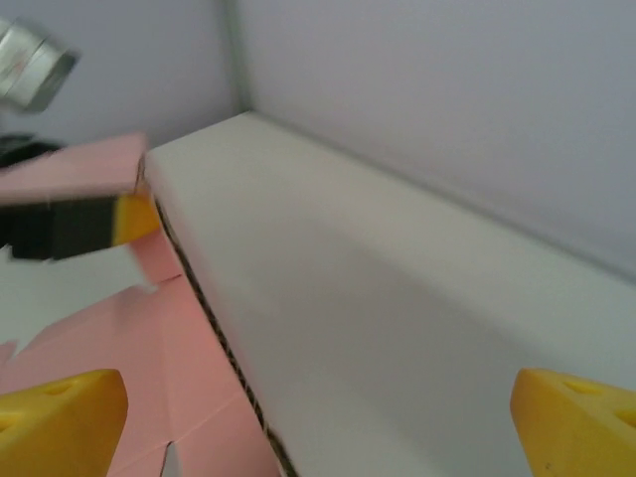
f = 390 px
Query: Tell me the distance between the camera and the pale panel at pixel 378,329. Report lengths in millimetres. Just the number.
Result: 413
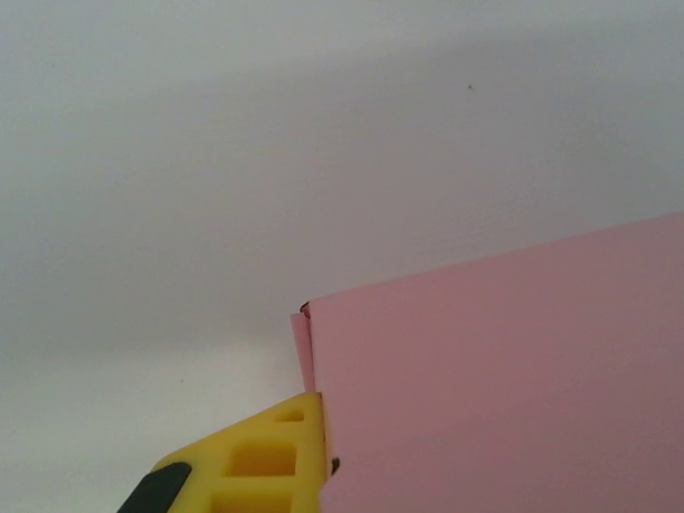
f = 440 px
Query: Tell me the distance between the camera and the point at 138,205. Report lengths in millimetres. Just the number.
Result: 189
